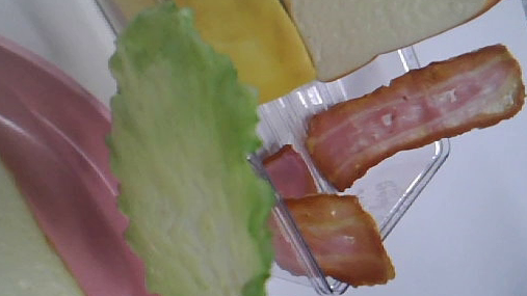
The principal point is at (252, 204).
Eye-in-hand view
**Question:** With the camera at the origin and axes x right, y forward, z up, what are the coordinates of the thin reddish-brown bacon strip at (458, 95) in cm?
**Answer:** (11.3, 28.4, 6.0)

